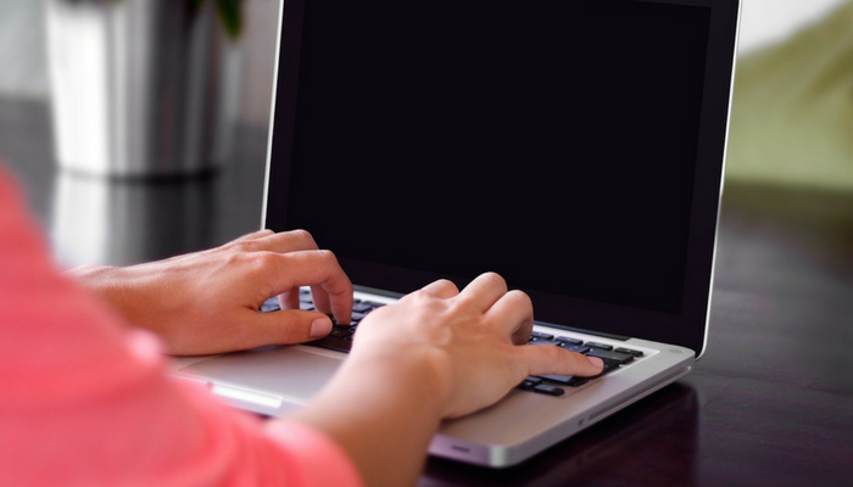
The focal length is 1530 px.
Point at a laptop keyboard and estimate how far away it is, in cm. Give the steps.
Pixel: (537, 337)
Endpoints: (263, 312), (640, 356)
Apparent span = √((640 − 263)² + (356 − 312)²) = 380 px
Actual span ≈ 23.0 cm
Depth = focal length × actual span / apparent span = 1530 × 23.0 / 380 = 92.6 cm
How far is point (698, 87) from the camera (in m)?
0.942
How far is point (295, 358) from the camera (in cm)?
90.4
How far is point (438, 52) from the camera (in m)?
1.037
